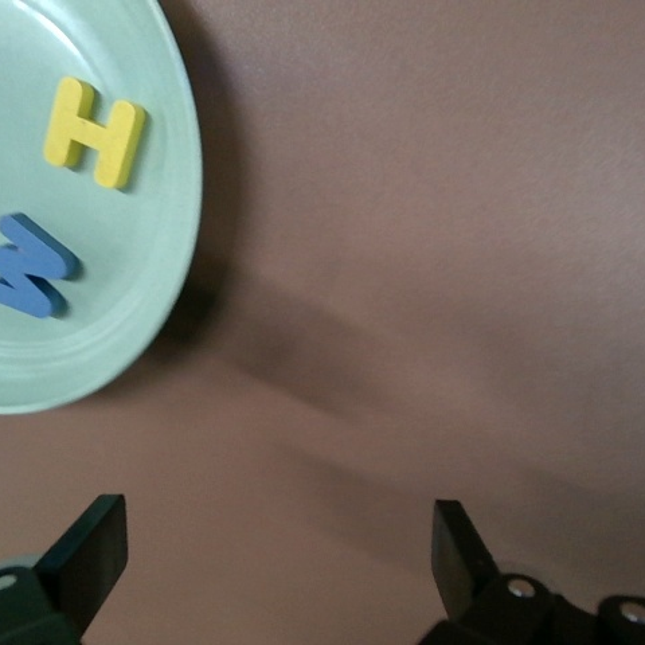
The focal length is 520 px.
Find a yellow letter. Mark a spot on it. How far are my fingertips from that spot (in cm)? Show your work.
Where the fingertips would meet: pixel (280, 525), depth ~ 16.4 cm
Yellow letter: pixel (74, 131), depth ~ 18.5 cm
Ahead = object depth - fingertip depth = 18.5 - 16.4 = 2.1 cm
Right of the fingertips ~ -7.5 cm
Down from the fingertips ~ -13.3 cm
Distance = sqrt(ahead**2 + right**2 + down**2) = sqrt(2.1**2 + (-7.5)**2 + (-13.3)**2) = 15.4 cm
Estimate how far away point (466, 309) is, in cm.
19.8
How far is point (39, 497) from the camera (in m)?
0.257
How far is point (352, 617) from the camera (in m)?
0.253
